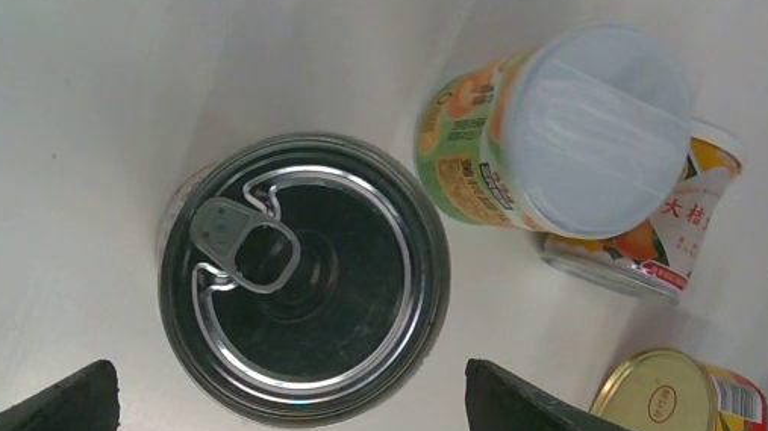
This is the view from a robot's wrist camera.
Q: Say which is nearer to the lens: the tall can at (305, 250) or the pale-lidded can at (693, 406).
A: the tall can
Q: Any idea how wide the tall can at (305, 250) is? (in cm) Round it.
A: approx. 8 centimetres
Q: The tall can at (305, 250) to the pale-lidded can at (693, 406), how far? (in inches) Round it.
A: approx. 9 inches
